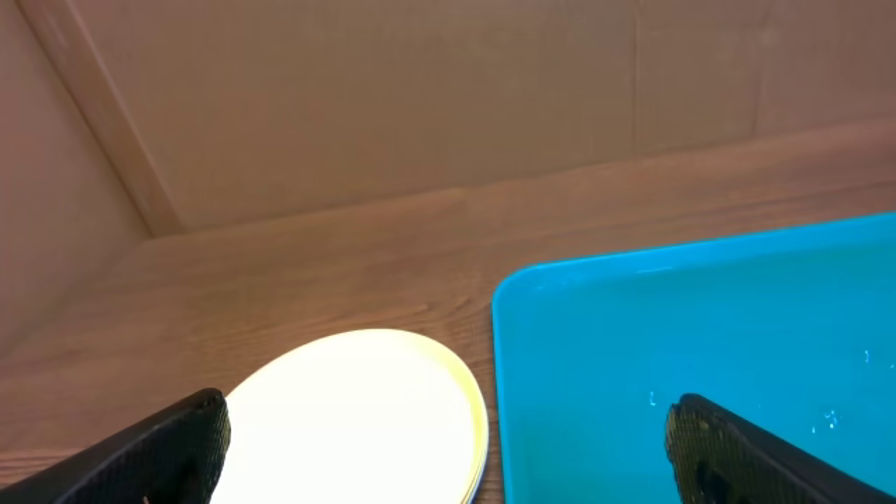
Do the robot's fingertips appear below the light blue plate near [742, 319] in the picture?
yes
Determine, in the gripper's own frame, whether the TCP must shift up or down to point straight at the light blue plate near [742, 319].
down
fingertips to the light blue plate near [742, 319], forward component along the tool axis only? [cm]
19.1
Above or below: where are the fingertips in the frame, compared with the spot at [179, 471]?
above
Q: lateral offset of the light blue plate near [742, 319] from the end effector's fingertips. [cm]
right by 20.4
